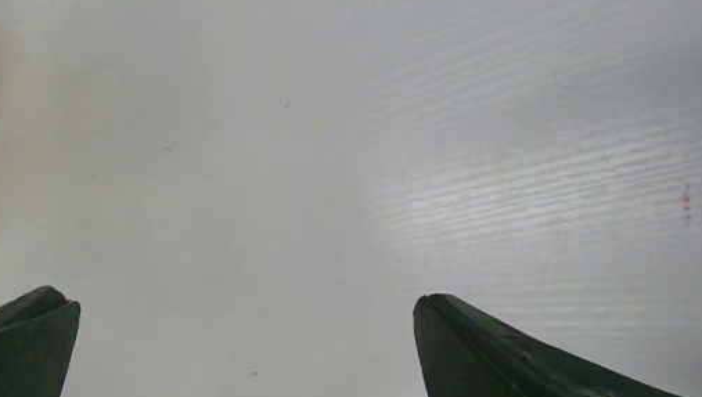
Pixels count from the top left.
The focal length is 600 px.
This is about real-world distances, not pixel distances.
Q: Calculate the distance from the spot at pixel [0, 376] to the spot at pixel [676, 44]. No need to be exact.
A: I'd say 0.27 meters.
Q: Which sits in front relative to the camera, the spot at pixel [675, 38] or the spot at pixel [410, 284]?
A: The spot at pixel [675, 38], I think.
Q: If I'm looking through this camera, how far away is the spot at pixel [226, 74]? No need to be exact.
A: About 0.39 meters from the camera.
Q: what depth is the spot at pixel [51, 46] at
No need to be exact.
A: It's 0.51 meters away.
Q: Give the depth of the spot at pixel [0, 376] relative to the camera. No need to be exact.
A: I'd estimate 0.10 meters.
Q: How much distance separates the camera from the spot at pixel [676, 44]? No need to be exact.
A: It's roughly 0.26 meters from the lens.
Q: Can you measure the spot at pixel [543, 230] to the spot at pixel [51, 46]? No need to be exact.
A: Around 0.44 meters, point to point.
